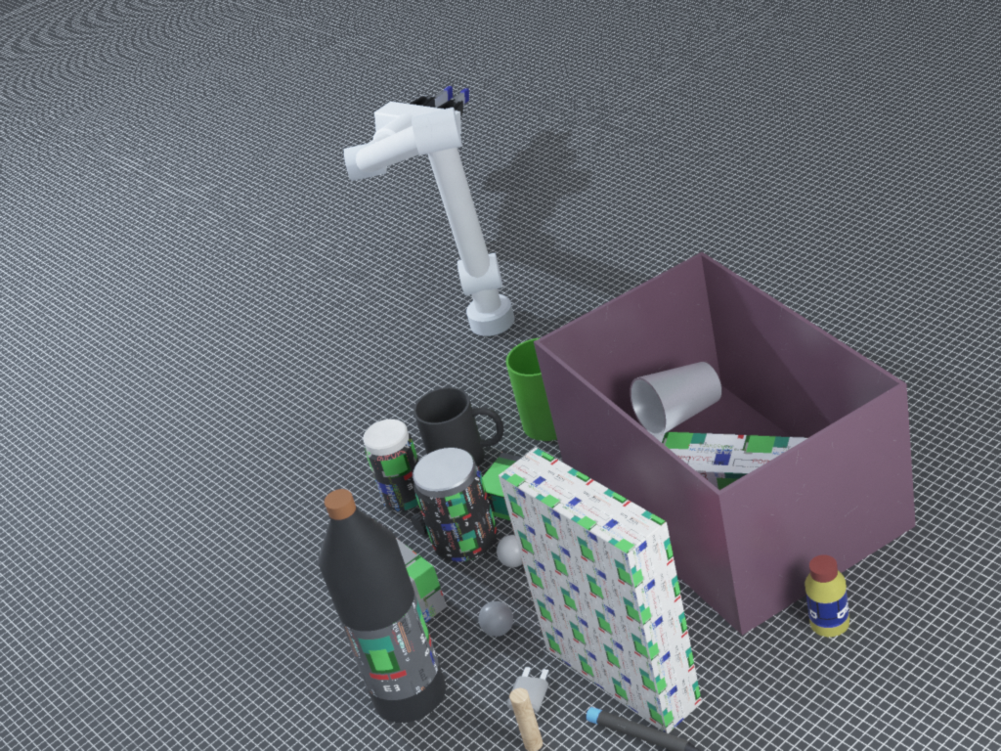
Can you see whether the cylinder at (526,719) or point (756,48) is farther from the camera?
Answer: Between the cylinder at (526,719) and point (756,48), the one lying at greater depth is point (756,48).
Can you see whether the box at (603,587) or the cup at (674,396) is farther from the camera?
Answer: Between the box at (603,587) and the cup at (674,396), the one lying at greater depth is the cup.
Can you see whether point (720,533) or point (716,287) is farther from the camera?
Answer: Between point (720,533) and point (716,287), the one lying at greater depth is point (716,287).
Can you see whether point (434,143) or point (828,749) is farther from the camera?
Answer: Between point (434,143) and point (828,749), the one lying at greater depth is point (434,143).
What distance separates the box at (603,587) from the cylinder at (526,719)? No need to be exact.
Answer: The box at (603,587) and the cylinder at (526,719) are 0.2 meters apart.
